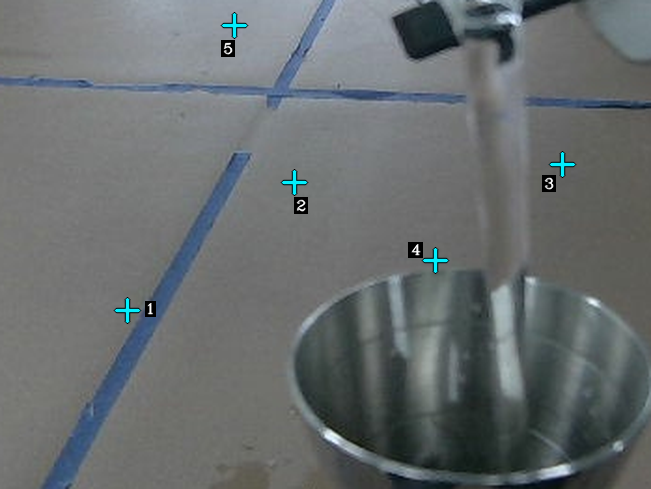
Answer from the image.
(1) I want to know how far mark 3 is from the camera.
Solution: Mark 3 sits about 46.5 centimeters away.
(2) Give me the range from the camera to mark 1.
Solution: Estimated at 40.9 centimeters.
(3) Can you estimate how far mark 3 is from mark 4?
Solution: Roughly 10.5 centimeters in a straight line.
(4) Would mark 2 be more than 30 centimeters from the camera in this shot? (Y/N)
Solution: Y.
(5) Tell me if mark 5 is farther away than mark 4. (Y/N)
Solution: Y.
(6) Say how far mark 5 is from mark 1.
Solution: 30.9 centimeters
